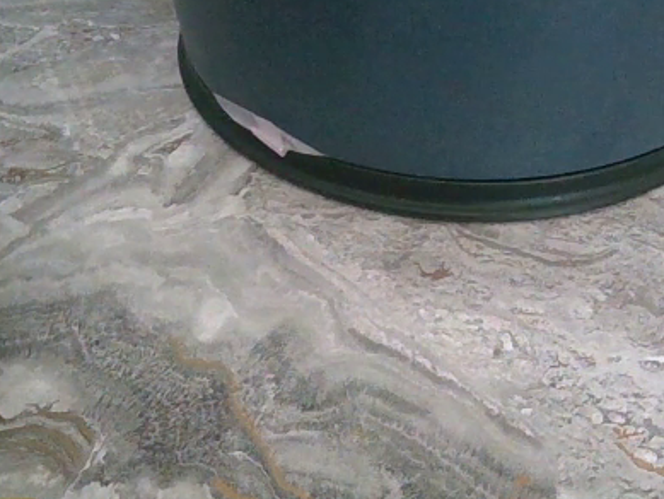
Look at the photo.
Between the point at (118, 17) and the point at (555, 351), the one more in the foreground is the point at (555, 351).
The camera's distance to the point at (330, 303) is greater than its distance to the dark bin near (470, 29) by 2.8 centimetres.
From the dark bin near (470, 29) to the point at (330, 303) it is 8.3 centimetres.
